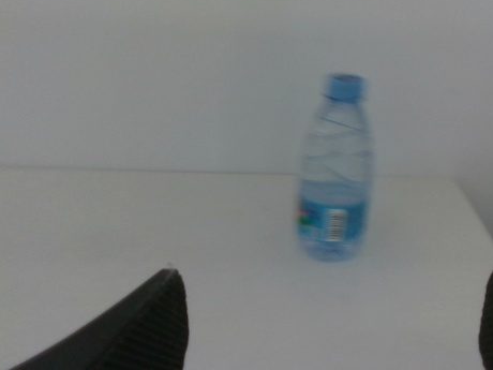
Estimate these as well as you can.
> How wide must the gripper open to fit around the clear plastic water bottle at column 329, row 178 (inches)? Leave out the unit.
2.4
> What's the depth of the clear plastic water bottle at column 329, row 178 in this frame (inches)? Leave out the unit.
15.8
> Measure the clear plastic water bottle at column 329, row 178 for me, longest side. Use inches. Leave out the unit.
6.4
